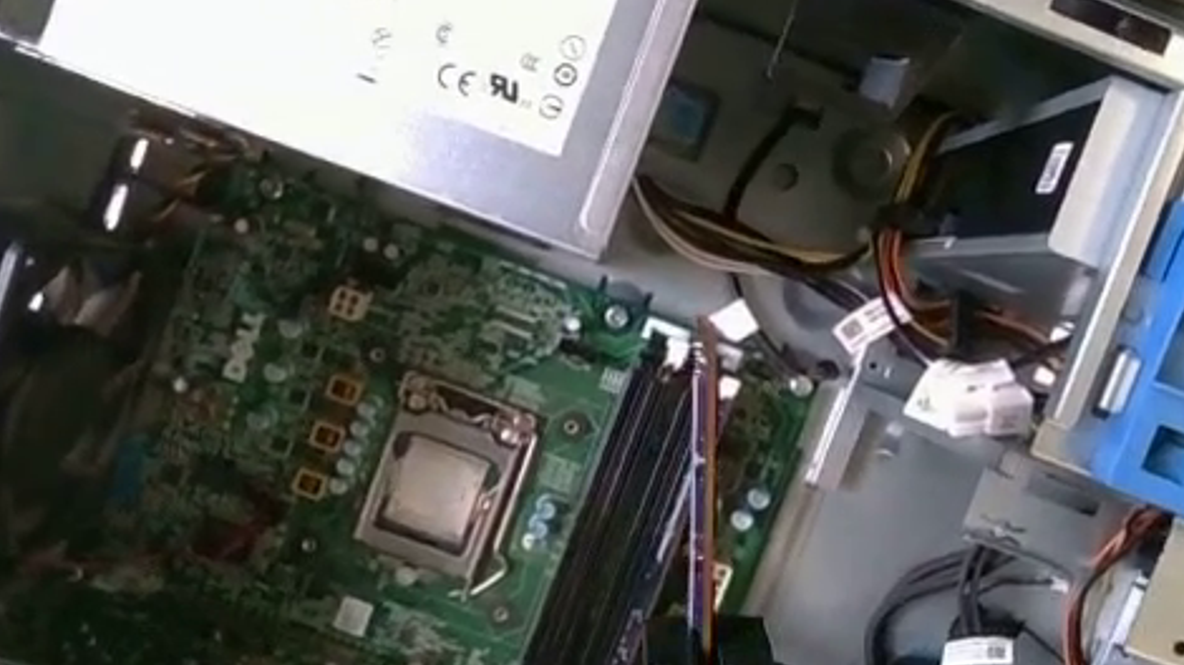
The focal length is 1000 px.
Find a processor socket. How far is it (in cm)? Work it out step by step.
Pixel: (457, 457)
Endpoints: (418, 565), (475, 393)
Span in the image = √((475 - 418)² + (565 - 393)²) = 181 px
Real span ≈ 6.7 cm
Distance = focal length · real span / span in the image = 1000 · 6.7 / 181 = 37.0 cm
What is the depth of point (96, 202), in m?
0.292
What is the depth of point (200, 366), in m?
0.361
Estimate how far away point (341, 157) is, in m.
0.216
